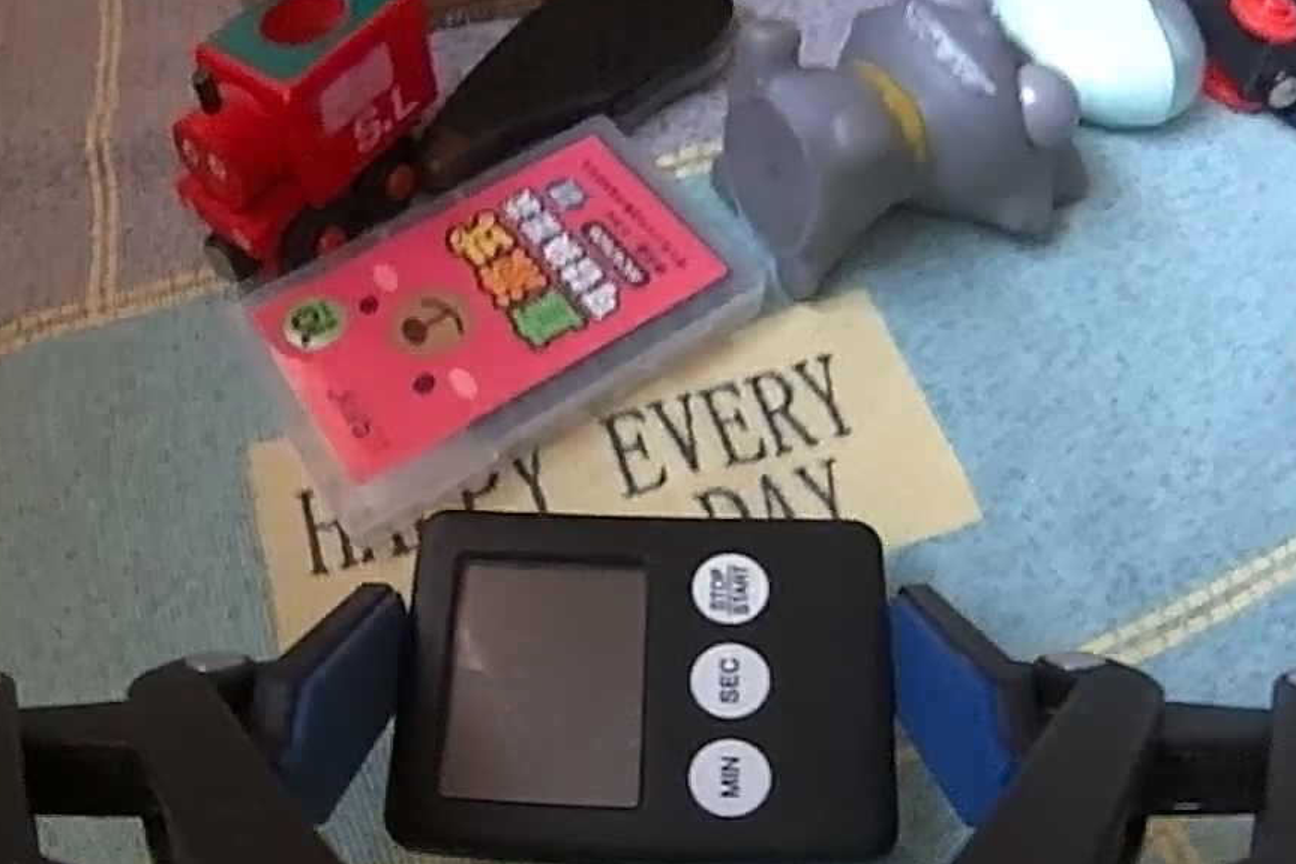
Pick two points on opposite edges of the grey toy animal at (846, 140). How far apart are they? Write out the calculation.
Actual size: about 7.2 cm
Edge pixels: (714, 177), (1067, 80)
Size in pixels = sqrt((1067 - 714)^2 + (177 - 80)^2) = 366 px
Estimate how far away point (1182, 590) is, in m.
0.18
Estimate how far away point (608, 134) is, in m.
0.23
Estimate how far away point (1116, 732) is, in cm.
8.5
